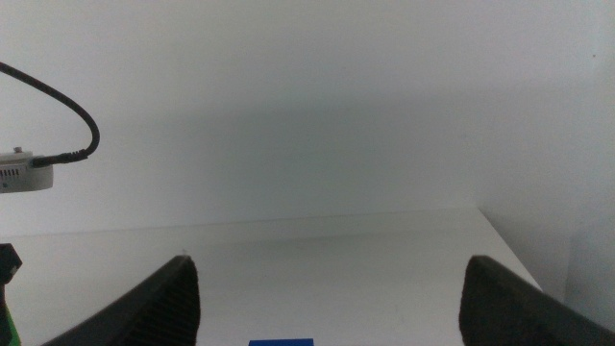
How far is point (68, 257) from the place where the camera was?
24.40 inches

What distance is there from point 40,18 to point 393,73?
19.07 inches

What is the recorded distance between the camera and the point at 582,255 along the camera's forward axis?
2.077 feet

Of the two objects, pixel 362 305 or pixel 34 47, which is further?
pixel 34 47

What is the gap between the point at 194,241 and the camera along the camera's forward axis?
0.631 metres

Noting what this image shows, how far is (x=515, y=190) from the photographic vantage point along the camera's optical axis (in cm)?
63.6

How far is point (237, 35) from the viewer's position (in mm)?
584

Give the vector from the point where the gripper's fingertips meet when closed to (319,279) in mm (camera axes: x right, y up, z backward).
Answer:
(14, -91, -394)

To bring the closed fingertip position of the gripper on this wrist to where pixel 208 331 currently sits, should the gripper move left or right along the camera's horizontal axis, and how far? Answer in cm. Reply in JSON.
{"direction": "left", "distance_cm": 10.1}

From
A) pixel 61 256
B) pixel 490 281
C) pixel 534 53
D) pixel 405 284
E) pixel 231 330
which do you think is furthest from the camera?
pixel 61 256

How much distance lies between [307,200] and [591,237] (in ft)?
1.327

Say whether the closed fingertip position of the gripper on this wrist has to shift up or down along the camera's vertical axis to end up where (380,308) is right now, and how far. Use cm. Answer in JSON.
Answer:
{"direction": "down", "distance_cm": 10.6}

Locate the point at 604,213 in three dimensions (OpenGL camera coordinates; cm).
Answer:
(40.6, -5.2, -58.2)

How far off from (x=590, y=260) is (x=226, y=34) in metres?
0.599

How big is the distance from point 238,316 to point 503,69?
460 mm

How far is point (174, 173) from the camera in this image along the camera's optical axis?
2.149 ft

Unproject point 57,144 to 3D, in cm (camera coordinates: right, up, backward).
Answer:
(-36.3, 4.5, -64.9)

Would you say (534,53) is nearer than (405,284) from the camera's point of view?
No

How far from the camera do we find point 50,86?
24.43 inches

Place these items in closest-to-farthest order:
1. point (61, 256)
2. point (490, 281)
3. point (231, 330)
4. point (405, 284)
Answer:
1. point (490, 281)
2. point (231, 330)
3. point (405, 284)
4. point (61, 256)

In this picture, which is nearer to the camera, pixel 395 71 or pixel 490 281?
pixel 490 281

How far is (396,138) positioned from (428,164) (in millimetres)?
62

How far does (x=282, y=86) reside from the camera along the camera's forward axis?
0.603 metres

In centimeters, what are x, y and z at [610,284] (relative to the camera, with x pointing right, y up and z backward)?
(41.4, -14.5, -57.9)

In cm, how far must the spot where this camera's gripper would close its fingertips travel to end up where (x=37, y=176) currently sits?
33.7

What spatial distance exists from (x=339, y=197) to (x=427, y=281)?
204 mm

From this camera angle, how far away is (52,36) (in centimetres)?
59.7
